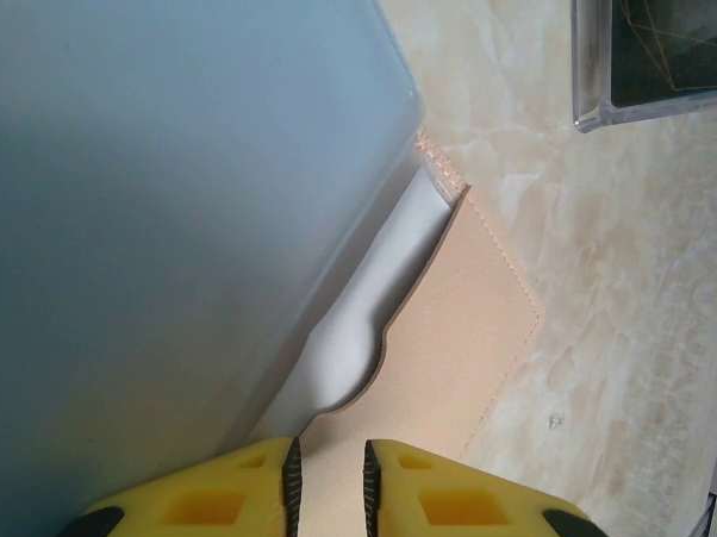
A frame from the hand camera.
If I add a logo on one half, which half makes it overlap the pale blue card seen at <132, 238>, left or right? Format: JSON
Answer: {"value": "left"}
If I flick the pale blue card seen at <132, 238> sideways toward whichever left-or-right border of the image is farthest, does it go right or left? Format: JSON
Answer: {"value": "right"}
